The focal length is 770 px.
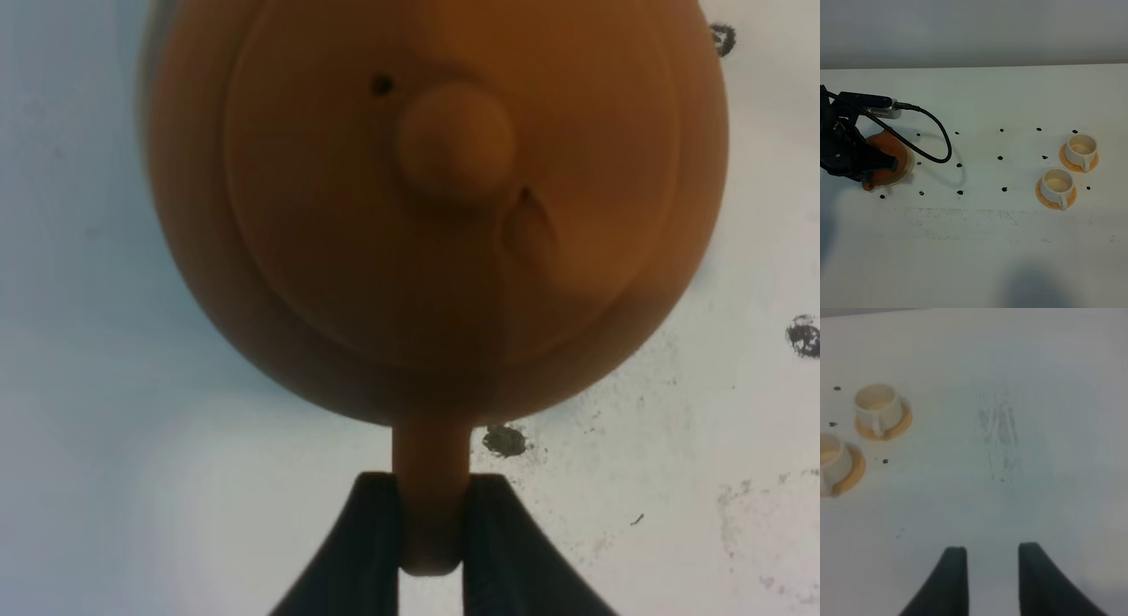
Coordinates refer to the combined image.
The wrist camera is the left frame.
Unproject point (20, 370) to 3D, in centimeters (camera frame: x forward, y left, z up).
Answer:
(16.5, 8.3, -1.2)

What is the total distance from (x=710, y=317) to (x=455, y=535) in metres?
0.091

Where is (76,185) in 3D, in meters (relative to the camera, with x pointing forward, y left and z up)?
(0.158, 0.069, 0.026)

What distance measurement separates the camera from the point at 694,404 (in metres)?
0.176

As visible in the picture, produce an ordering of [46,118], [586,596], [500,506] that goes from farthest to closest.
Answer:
[46,118], [500,506], [586,596]

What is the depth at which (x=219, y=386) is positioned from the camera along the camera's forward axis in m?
0.168

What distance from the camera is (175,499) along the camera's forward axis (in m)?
0.173

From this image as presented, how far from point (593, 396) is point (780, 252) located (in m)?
0.051

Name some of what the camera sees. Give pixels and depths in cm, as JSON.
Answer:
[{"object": "teapot", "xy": [435, 192], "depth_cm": 9.8}]

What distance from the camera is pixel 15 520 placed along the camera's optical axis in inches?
6.74

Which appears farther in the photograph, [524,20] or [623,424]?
[623,424]

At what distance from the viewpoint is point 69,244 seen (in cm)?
16.1

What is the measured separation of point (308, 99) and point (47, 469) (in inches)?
4.49

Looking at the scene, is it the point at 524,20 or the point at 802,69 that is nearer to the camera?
the point at 524,20

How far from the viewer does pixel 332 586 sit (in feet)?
0.286

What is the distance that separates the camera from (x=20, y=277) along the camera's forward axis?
161 millimetres

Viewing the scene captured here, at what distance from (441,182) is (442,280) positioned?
0.013 meters

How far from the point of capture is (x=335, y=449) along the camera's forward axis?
0.173 m
